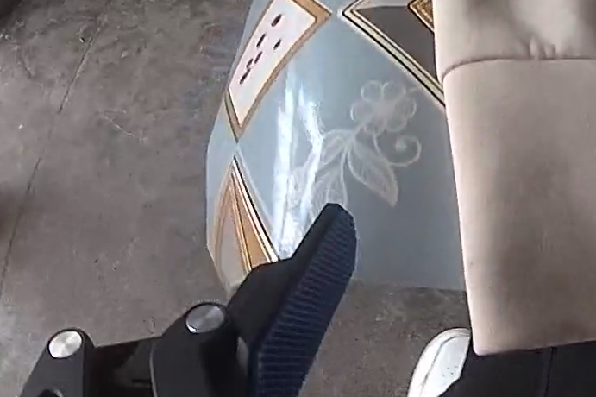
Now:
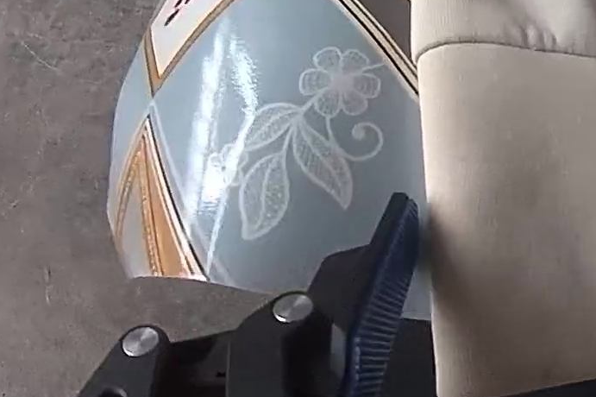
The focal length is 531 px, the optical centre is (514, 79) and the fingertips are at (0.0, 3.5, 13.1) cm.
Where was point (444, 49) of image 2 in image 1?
[461, 69]
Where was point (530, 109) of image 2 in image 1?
[538, 110]
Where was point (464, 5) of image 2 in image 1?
[476, 30]
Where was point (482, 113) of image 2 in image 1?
[496, 118]
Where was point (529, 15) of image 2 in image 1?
[532, 31]
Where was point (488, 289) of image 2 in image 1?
[512, 266]
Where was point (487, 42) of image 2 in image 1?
[496, 58]
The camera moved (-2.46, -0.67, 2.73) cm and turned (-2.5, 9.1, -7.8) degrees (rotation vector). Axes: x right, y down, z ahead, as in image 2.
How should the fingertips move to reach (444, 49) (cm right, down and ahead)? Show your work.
In image 1: (461, 69)
Lens distortion: small
Corrected for the turn = (461, 69) rotated by (2.5, -9.1, 7.8) degrees = (377, 32)
Disparity in x = 377 - 444 = -67 px
Pixels from centre = 377 - 514 = -137 px
Depth = (focal length · move right - pixels from centre · move ahead) / disparity = (531 · (-2.46) - (-137) · 2.73) / (-67) = (-1306.26 - (-374.01)) / (-67) = -932.25 / (-67) = 13.9 cm
Right of the camera = (x - centre x) · depth / focal length = (444 - 514) · 13.9 / 531 = -1.8 cm
Down from the camera = (y - centre y) · depth / focal length = (49 - 79) · 13.9 / 531 = -0.8 cm
Offset = (right, down, depth) - fingertips = (-1.8, -0.8, 13.9) - (0.0, 3.5, 13.1) = (-1.8, -4.3, 0.8) cm
Would the fingertips close on that exact spot? no
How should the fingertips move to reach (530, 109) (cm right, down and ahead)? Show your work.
In image 1: (538, 110)
Lens distortion: small
Corrected for the turn = (538, 110) rotated by (2.5, -9.1, 7.8) degrees = (451, 84)
Disparity in x = 451 - 530 = -79 px
Pixels from centre = 451 - 514 = -63 px
Depth = (focal length · move right - pixels from centre · move ahead) / disparity = (531 · (-2.46) - (-63) · 2.73) / (-79) = (-1306.26 - (-171.99)) / (-79) = -1134.27 / (-79) = 14.4 cm
Right of the camera = (x - centre x) · depth / focal length = (530 - 514) · 14.4 / 531 = 0.4 cm
Down from the camera = (y - centre y) · depth / focal length = (109 - 79) · 14.4 / 531 = 0.8 cm
Offset = (right, down, depth) - fingertips = (0.4, 0.8, 14.4) - (0.0, 3.5, 13.1) = (0.4, -2.7, 1.3) cm
Would the fingertips close on that exact spot? no
